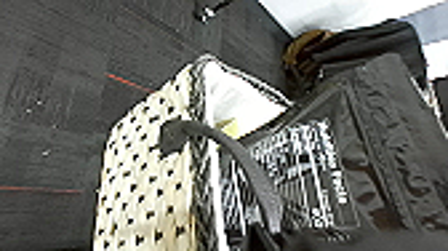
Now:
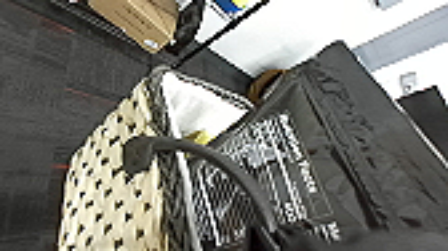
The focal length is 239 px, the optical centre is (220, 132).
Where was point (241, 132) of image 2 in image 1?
[277, 132]
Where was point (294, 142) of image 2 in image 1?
[330, 151]
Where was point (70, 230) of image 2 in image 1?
[108, 195]
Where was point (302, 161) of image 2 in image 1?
[336, 171]
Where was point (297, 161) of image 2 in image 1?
[331, 169]
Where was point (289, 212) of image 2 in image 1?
[316, 217]
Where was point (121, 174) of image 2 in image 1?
[156, 152]
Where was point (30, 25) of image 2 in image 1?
out of view
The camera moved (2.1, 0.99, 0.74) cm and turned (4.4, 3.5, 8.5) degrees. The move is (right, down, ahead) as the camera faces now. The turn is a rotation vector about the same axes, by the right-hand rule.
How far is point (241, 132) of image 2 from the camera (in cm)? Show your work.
Match in image 1: (277, 132)
Lens distortion: small
Corrected for the turn = (277, 132) rotated by (-4.4, -3.5, -8.5) degrees = (263, 143)
Shift in x = 263 − 241 = 22 px
Pixels from centre = 263 − 220 = 43 px
Depth = (focal length × move right − pixels from centre × move ahead) ÷ shift = (239 × 2.1 − 43 × 0.74) ÷ 22 = (501.9 − 31.82) ÷ 22 = 470.08 ÷ 22 = 21.4 cm
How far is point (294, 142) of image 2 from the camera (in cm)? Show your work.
Match in image 1: (330, 151)
Lens distortion: small
Corrected for the turn = (330, 151) rotated by (-4.4, -3.5, -8.5) degrees = (316, 154)
Shift in x = 316 − 294 = 22 px
Pixels from centre = 316 − 220 = 96 px
Depth = (focal length × move right − pixels from centre × move ahead) ÷ shift = (239 × 2.1 − 96 × 0.74) ÷ 22 = (501.9 − 71.04) ÷ 22 = 430.86 ÷ 22 = 19.6 cm
